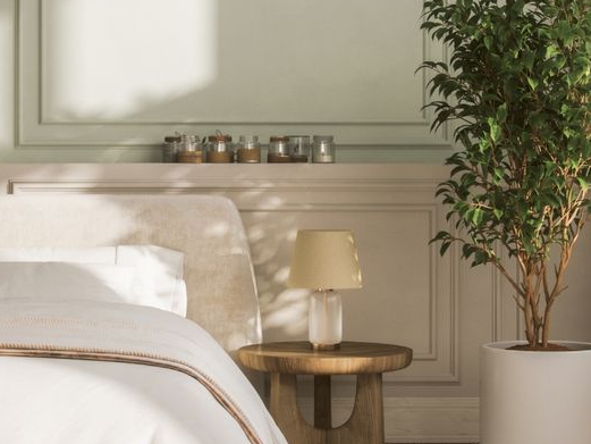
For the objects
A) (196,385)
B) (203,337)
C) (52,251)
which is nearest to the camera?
(196,385)

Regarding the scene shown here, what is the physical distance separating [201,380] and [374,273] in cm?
206

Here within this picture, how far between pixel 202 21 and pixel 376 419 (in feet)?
5.74

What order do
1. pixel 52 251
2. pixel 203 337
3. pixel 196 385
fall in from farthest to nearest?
pixel 52 251 → pixel 203 337 → pixel 196 385

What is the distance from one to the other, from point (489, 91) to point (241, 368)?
1.45m

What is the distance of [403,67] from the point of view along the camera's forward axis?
5134 millimetres

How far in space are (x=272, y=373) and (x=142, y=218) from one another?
81 centimetres

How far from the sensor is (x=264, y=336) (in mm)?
5024

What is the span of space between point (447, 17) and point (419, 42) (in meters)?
0.71

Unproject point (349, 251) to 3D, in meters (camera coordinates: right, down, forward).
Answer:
(0.20, 0.11, 4.58)

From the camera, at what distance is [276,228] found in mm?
5004

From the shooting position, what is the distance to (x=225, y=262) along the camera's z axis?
4826 millimetres

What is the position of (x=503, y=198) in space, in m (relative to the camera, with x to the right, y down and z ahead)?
(0.73, -0.08, 4.46)

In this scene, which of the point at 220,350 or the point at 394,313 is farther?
the point at 394,313

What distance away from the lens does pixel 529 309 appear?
473 centimetres

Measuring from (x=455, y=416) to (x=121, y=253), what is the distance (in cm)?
154

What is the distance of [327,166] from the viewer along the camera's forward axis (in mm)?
4958

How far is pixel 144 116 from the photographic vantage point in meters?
5.06

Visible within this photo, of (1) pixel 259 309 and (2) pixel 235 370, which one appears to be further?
(1) pixel 259 309

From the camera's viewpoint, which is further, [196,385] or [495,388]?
[495,388]

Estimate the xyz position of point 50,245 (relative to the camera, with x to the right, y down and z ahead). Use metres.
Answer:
(-0.95, 0.09, 4.78)

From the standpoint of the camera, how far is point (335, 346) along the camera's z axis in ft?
15.3

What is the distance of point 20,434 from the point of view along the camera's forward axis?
266 centimetres
